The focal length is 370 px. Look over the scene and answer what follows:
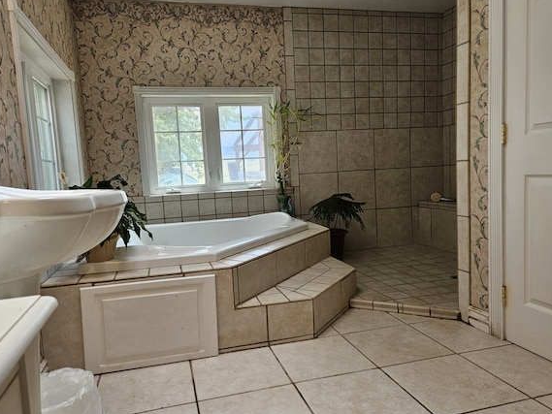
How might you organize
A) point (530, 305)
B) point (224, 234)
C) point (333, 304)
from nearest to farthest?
1. point (530, 305)
2. point (333, 304)
3. point (224, 234)

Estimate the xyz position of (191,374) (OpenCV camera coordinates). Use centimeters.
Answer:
(-39, 77, 174)

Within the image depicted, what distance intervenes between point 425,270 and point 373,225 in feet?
3.06

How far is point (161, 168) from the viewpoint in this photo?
3.47 metres

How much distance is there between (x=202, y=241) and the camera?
10.7 ft

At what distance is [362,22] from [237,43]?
128 cm

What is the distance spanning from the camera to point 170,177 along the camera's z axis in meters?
3.49

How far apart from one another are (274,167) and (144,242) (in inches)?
56.4

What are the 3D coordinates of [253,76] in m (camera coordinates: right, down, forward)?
(-0.21, -1.24, 3.51)

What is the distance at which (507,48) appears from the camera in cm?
175

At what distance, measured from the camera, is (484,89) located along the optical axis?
1.89 meters

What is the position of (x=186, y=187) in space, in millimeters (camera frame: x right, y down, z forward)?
(-842, -184, 3527)

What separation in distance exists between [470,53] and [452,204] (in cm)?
201

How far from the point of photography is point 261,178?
12.2ft

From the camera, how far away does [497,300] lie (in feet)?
6.35

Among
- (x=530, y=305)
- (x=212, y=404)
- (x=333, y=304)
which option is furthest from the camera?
(x=333, y=304)

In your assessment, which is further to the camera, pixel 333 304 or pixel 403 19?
pixel 403 19

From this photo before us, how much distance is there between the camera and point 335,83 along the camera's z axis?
3699 millimetres

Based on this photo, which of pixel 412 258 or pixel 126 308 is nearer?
pixel 126 308

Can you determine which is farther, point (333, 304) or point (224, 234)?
point (224, 234)

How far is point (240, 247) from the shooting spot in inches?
85.7

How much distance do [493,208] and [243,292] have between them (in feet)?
4.41

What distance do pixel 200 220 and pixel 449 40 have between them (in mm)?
3102
